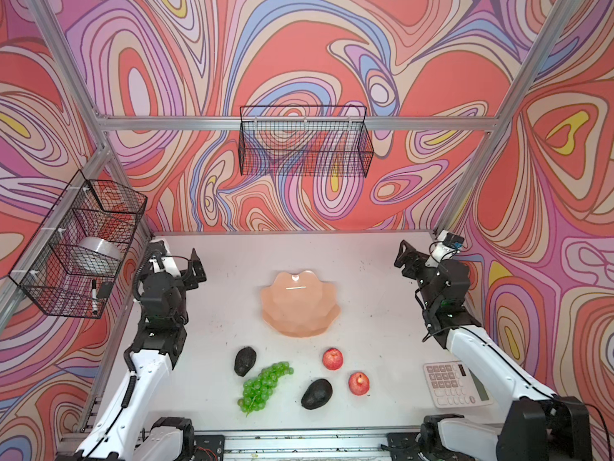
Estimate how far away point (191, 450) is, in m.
0.681
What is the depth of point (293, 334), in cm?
89.6
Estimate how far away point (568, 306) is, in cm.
70.9
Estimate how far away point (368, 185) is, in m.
1.134
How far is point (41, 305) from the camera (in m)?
0.670
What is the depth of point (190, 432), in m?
0.671
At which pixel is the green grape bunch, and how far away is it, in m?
(256, 390), 0.798 m
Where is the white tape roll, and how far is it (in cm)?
(93, 255), 70.9 cm
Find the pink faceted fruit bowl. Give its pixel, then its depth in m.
(302, 304), 1.005 m
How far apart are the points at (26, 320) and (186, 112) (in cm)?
68.5
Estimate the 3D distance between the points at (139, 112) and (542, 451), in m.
1.161
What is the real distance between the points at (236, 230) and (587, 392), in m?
1.131
